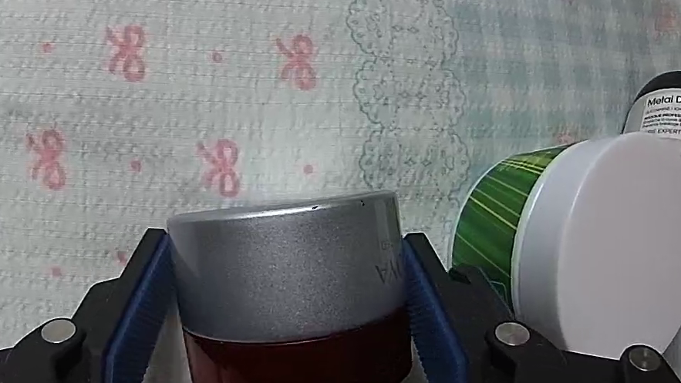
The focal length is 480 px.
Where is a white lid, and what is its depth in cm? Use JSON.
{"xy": [610, 228], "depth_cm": 9.0}
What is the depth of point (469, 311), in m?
0.082
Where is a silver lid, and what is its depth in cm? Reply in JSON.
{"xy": [297, 270], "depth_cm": 8.4}
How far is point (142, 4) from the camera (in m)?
0.122
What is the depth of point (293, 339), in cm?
8.1
